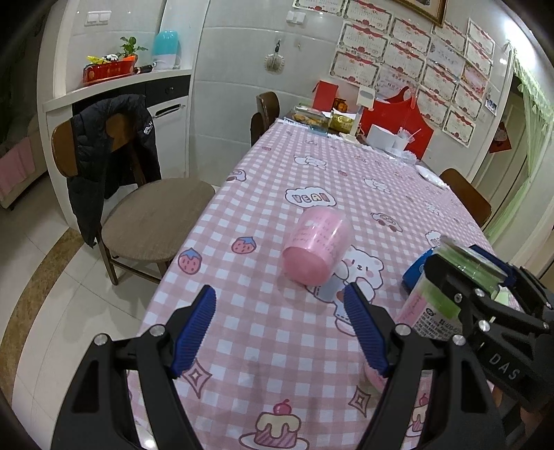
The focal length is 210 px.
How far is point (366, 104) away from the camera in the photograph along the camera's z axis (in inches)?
24.77

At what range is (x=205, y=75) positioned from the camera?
3.379ft

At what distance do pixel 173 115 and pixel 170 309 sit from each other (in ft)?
4.236

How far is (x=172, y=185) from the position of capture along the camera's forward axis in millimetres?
799

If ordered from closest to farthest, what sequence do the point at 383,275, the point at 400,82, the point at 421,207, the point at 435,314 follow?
the point at 435,314 → the point at 383,275 → the point at 421,207 → the point at 400,82

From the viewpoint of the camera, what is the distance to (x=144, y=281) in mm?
887

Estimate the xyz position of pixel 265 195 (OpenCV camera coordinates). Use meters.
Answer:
(-0.020, -0.056, 0.332)

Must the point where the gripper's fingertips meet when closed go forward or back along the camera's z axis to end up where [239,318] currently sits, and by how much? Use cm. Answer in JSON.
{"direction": "forward", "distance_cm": 5.0}

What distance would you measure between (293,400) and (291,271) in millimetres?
129

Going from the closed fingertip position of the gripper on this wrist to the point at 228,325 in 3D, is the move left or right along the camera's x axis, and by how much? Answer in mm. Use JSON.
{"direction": "left", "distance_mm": 44}

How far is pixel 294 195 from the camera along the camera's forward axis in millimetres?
355

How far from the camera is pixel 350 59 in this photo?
0.861m

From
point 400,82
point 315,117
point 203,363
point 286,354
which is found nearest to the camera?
point 203,363

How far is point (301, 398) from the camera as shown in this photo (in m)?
0.136

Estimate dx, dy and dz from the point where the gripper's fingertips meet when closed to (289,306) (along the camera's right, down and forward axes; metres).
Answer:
(0.012, 0.039, 0.073)

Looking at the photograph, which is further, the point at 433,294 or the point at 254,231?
the point at 254,231

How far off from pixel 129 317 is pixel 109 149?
2.351ft

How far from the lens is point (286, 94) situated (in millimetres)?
1075

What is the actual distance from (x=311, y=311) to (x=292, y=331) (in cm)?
3.1

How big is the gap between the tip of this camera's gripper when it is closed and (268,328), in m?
0.074

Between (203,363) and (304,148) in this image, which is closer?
(203,363)

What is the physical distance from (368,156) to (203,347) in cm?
70.6

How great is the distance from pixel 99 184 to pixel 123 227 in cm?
17.9

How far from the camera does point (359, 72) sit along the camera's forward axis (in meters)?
0.905

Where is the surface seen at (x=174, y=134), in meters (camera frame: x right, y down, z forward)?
(-0.663, -0.618, 1.143)

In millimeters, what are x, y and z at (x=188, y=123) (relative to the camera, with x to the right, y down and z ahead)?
(-617, -745, 1238)

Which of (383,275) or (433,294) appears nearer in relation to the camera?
(433,294)
